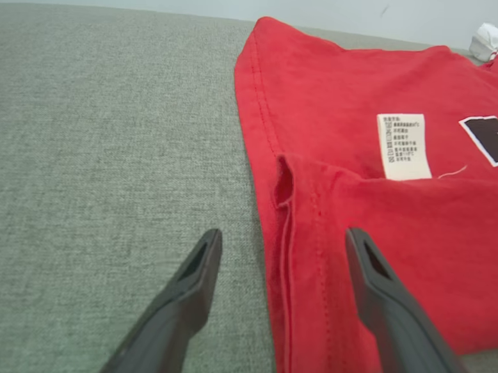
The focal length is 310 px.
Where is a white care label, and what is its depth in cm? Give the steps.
Location: (400, 125)
Edges: (400, 114), (407, 179)
Apparent size = sqrt((407 - 400)^2 + (179 - 114)^2) = 65 px
Real size ≈ 2.9 cm
Distance from the camera = focal length * real size / apparent size = 310 * 2.9 / 65 = 13.8 cm
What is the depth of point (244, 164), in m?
0.146
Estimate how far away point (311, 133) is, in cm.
16.2
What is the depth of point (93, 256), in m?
0.110
